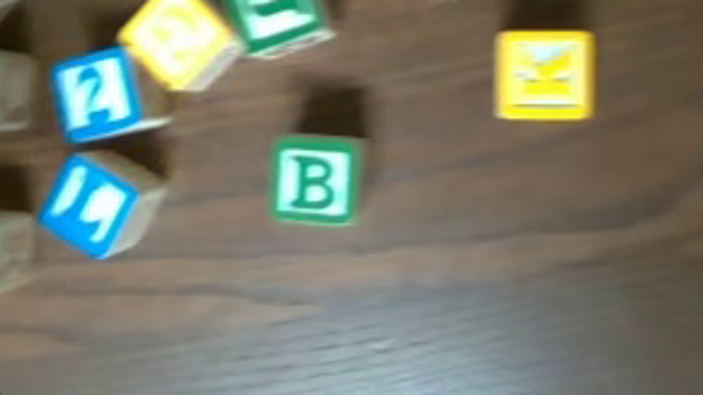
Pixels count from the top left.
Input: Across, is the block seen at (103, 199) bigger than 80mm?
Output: No.
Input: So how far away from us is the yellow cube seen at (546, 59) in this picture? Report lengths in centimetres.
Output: Around 27.0cm.
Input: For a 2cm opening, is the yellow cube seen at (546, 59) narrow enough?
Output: No.
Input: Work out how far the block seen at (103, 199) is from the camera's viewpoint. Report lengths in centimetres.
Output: Around 29.3cm.
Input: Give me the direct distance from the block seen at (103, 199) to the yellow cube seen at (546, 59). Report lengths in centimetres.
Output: Around 16.9cm.
